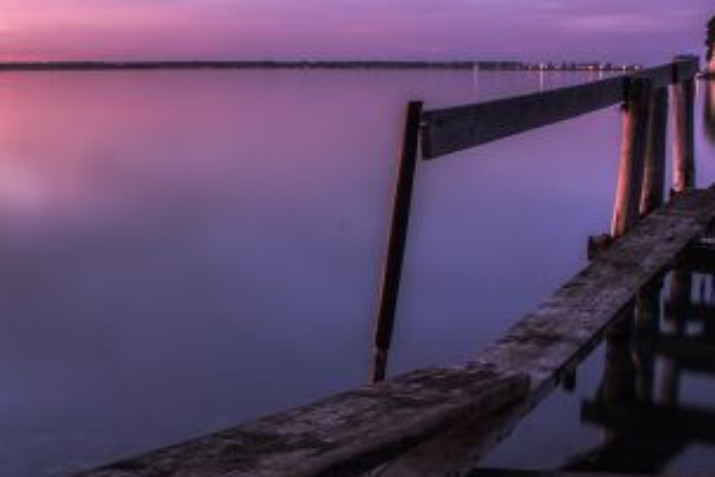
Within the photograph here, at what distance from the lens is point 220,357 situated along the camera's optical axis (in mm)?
12060

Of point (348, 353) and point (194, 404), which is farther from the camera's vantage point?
point (348, 353)

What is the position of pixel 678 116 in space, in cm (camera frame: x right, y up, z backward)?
(489, 184, -1612)

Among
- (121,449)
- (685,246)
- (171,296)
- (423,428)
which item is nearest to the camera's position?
(423,428)

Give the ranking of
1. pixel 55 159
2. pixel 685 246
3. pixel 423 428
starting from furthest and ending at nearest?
pixel 55 159 > pixel 685 246 > pixel 423 428

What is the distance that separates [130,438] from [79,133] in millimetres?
46818

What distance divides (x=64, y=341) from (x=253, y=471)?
10396 mm

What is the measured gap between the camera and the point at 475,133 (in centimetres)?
667

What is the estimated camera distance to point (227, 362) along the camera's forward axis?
11843 millimetres

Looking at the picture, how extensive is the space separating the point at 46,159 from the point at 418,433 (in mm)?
38236

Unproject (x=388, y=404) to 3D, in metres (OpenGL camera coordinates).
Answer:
(0.13, -0.69, -4.25)

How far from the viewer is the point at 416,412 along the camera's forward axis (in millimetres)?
4210

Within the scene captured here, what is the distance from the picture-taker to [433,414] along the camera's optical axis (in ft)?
13.8

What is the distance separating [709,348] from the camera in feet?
42.1

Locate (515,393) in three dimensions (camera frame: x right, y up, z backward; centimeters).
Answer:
(83, -82, -544)

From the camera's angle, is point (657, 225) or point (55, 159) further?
point (55, 159)

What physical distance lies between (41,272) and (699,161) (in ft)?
93.6

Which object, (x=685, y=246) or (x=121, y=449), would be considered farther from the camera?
(x=685, y=246)

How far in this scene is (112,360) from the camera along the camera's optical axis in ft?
38.9

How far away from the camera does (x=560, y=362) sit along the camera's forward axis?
617 centimetres

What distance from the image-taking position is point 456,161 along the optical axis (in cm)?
3861

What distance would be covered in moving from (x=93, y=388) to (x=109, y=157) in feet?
102

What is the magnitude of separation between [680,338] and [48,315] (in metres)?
8.55
